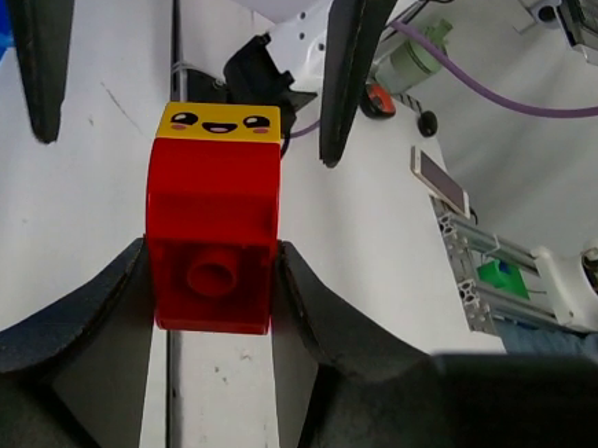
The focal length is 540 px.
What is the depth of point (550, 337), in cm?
95.3
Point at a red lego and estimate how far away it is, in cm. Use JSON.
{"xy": [213, 172], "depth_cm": 13.1}
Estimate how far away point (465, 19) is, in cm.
107.3
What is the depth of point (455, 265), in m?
0.879
